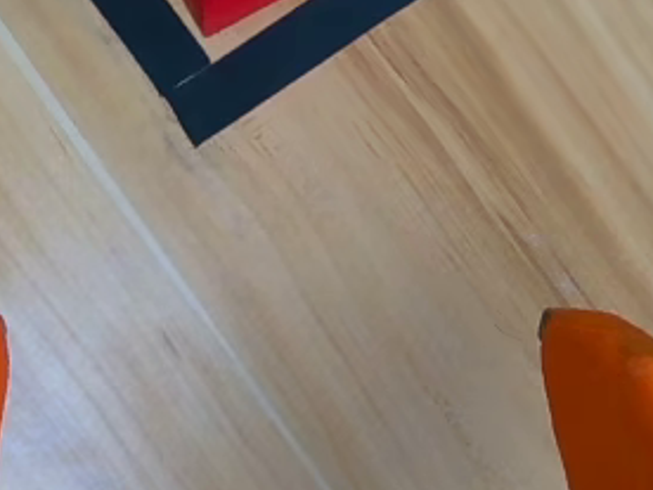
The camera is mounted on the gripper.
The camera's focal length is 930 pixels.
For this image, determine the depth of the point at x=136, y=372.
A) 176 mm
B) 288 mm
B) 288 mm
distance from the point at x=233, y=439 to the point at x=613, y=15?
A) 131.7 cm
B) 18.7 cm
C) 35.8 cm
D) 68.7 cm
B) 18.7 cm
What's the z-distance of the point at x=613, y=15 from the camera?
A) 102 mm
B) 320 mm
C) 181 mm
B) 320 mm
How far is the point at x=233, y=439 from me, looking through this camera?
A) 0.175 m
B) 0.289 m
B) 0.289 m
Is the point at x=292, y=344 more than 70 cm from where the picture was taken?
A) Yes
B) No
B) No
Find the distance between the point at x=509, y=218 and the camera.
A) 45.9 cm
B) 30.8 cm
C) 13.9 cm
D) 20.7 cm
B) 30.8 cm
